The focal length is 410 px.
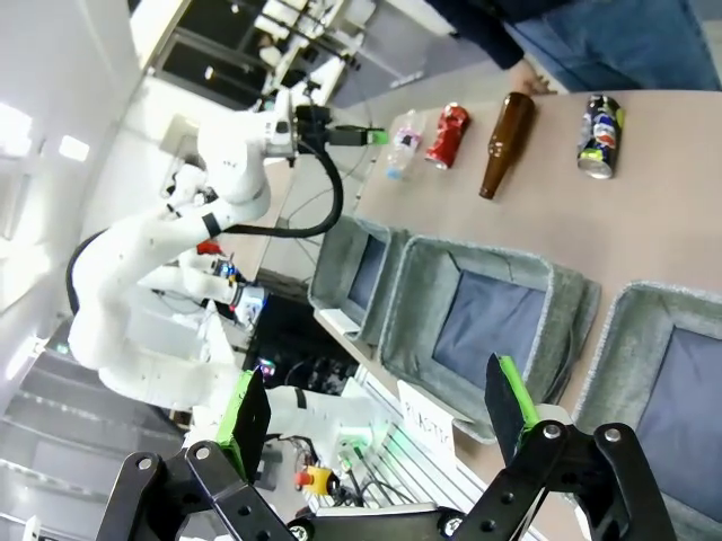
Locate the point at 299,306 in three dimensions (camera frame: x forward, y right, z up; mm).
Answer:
(2009, -304, -132)

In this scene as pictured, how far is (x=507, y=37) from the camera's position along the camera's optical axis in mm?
628

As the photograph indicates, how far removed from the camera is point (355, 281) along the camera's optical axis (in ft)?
3.198

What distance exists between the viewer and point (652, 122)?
42.9cm

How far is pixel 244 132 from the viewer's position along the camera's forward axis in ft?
2.202

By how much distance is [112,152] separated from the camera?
4494 mm

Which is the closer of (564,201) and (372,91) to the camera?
(564,201)

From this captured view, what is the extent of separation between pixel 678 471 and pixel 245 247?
81.70 inches

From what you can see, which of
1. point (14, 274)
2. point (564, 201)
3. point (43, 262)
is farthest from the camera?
point (43, 262)

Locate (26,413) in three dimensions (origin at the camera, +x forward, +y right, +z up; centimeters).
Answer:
(282.5, -317.1, -127.0)

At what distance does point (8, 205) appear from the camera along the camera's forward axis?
2.627 meters

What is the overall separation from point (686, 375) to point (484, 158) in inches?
20.51

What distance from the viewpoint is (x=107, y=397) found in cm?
393.1

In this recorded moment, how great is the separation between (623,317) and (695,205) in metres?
0.181

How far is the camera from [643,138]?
438 millimetres

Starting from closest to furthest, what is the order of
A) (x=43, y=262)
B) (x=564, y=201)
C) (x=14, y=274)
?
(x=564, y=201) < (x=14, y=274) < (x=43, y=262)

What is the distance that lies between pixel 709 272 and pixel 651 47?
1.367 feet

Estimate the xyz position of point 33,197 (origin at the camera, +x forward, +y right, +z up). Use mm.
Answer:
(3049, -3189, 790)

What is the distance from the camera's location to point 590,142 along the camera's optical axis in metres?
0.467

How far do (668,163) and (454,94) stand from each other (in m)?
2.408

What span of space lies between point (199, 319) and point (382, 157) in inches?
87.01

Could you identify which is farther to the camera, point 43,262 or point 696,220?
point 43,262
